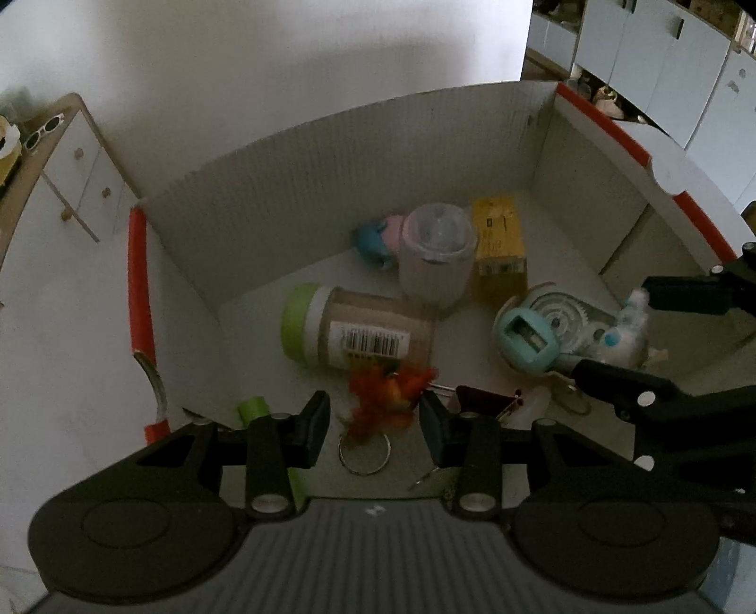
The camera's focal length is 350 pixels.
(1) What gripper opening do I need for the small jar at column 329, row 327? [centimeters]
Solution: 3.8cm
(2) What is the depth value of the small jar at column 329, row 327? [centimeters]
Solution: 17.1cm
(3) Along whichever side is longest, how long is the small jar at column 329, row 327? [centimeters]
Solution: 7.7cm
(4) Please report the distance between the lens and the box at column 500, row 271. [centimeters]
Solution: 18.5cm
(5) If you measured straight from the box at column 500, row 271 to the small jar at column 329, row 327 with a ruler, what would you get? [centimeters]
Solution: 9.6cm
